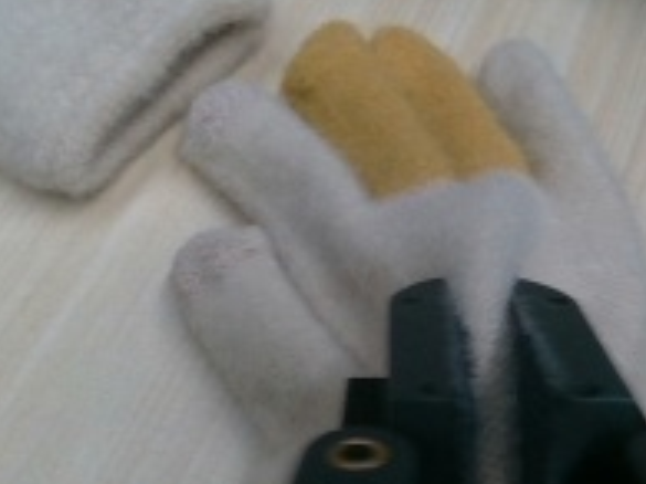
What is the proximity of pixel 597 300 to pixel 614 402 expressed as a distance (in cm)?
6.0

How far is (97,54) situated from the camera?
165mm

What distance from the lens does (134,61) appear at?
0.537 ft

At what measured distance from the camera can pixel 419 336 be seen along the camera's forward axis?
0.297 ft

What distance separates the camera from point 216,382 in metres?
0.14

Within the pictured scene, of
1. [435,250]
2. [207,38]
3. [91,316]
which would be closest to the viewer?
[435,250]

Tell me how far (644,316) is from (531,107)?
0.06 metres

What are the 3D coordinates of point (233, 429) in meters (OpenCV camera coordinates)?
(-0.016, 0.034, 0.131)

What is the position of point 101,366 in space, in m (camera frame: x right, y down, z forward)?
(-0.044, 0.025, 0.147)

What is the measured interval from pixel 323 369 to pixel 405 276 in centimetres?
2.1

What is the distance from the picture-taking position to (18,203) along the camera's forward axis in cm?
17.0

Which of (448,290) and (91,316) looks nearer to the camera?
(448,290)

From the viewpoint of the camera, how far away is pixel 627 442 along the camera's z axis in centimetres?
7.0

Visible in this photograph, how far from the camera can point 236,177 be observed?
6.32 inches

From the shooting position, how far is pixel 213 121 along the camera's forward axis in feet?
0.54

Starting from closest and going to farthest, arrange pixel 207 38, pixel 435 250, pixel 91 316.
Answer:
1. pixel 435 250
2. pixel 91 316
3. pixel 207 38

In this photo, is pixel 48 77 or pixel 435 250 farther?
pixel 48 77

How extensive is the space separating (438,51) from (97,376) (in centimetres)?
10.6

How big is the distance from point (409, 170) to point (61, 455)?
0.276 feet

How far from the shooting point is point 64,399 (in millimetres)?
143

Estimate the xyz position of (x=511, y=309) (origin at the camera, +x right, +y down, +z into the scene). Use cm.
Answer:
(2.8, 1.0, 10.3)

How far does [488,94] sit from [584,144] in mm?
27

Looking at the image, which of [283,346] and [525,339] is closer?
[525,339]
